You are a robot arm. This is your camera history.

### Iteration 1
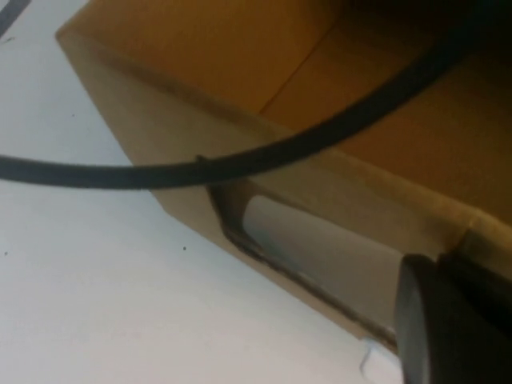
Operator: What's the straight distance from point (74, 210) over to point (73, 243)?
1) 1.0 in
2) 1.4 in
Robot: 2)
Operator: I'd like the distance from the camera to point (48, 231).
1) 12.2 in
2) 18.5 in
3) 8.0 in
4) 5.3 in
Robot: 2)
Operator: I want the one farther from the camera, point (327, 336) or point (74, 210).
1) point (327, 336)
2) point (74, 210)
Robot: 2)
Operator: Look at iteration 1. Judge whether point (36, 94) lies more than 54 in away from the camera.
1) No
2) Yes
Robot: 1)
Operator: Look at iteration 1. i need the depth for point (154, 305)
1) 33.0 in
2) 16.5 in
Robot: 2)

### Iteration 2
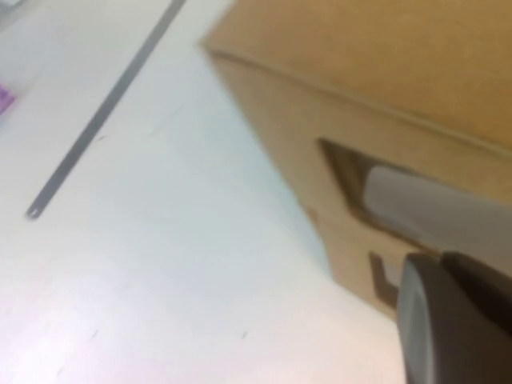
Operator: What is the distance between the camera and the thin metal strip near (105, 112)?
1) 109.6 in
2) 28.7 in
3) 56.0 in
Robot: 2)
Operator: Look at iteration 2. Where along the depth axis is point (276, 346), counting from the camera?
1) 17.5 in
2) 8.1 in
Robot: 1)
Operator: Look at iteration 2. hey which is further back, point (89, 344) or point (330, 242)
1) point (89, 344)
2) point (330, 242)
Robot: 1)
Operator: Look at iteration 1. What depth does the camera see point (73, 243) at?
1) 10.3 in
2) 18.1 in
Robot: 2)
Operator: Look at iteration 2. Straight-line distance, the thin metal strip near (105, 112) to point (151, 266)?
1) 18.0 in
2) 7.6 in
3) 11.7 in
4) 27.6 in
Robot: 3)
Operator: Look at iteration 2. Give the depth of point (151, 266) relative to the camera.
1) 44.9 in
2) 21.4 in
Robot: 2)
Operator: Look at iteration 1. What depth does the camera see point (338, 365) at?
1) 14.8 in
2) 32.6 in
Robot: 1)
